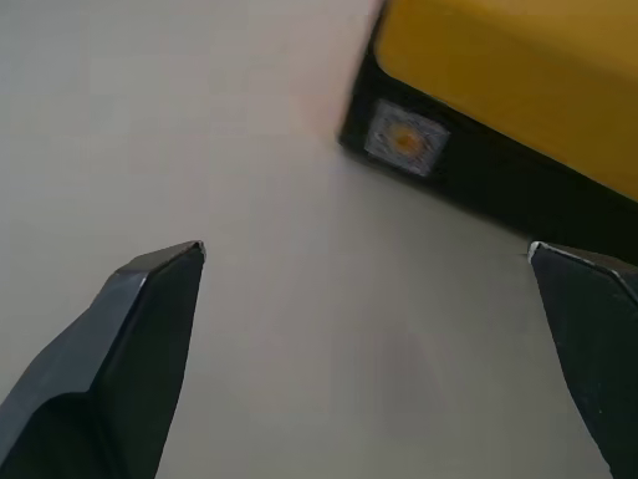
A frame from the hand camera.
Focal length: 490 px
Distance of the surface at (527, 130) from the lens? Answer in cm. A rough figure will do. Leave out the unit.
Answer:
14
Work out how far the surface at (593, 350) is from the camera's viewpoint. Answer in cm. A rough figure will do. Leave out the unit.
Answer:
8
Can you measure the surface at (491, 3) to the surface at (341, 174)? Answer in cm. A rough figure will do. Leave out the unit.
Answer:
7
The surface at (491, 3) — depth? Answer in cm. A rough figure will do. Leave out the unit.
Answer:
13
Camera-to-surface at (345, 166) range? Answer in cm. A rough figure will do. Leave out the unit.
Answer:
18
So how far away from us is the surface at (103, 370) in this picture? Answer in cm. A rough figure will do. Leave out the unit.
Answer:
6
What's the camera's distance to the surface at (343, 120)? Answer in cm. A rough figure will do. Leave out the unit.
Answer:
17
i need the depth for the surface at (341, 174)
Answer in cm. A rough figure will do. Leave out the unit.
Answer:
18
